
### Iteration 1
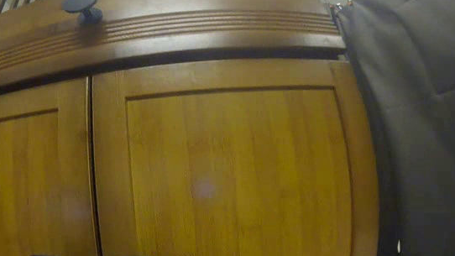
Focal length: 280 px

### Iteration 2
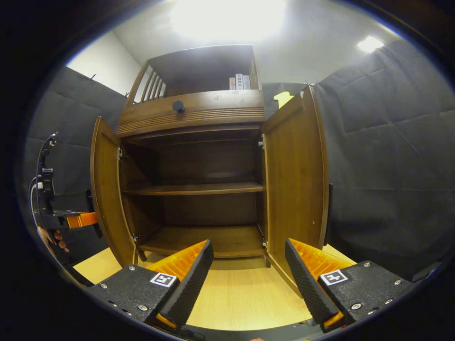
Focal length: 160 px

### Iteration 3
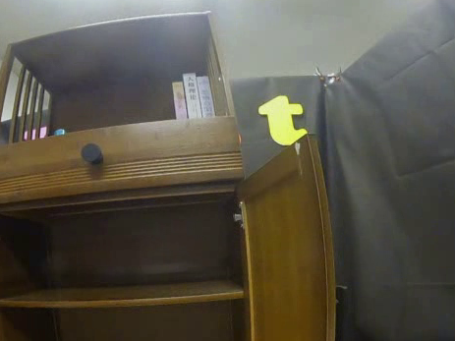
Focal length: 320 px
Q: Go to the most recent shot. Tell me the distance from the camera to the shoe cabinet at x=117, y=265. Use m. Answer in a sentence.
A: Its depth is about 0.844 meters.
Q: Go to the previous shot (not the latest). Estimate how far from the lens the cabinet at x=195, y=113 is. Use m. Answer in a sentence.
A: That's 0.472 meters.
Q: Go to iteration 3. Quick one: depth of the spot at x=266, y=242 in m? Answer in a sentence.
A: The depth is 0.482 meters.
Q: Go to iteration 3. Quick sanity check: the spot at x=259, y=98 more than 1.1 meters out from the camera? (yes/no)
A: yes
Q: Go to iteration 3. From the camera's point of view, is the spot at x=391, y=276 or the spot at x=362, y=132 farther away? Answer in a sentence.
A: The spot at x=362, y=132, it's more distant.
